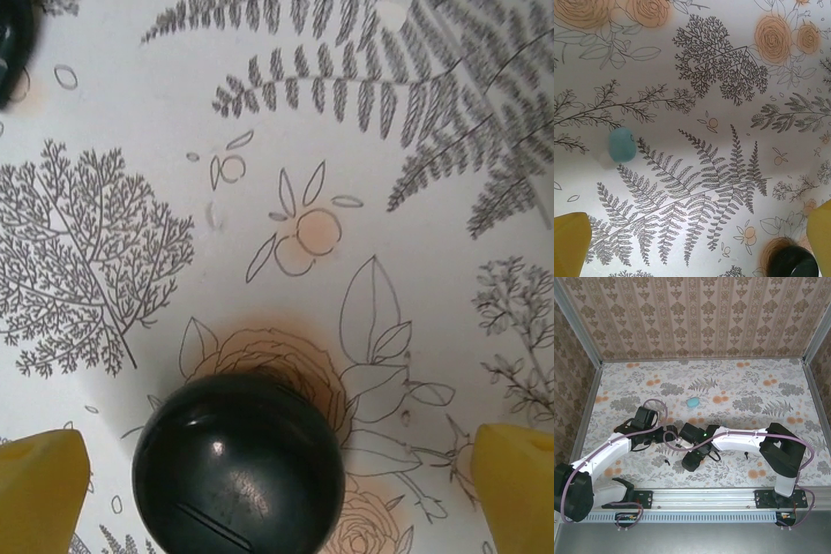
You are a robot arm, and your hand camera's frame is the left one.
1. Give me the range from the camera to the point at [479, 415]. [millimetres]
107 millimetres
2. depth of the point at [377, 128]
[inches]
4 inches
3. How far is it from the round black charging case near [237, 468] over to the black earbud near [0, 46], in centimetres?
11 centimetres
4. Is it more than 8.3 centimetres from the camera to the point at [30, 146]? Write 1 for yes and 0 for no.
1
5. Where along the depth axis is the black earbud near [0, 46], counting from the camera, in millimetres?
102 millimetres
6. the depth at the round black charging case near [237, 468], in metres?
0.10 metres
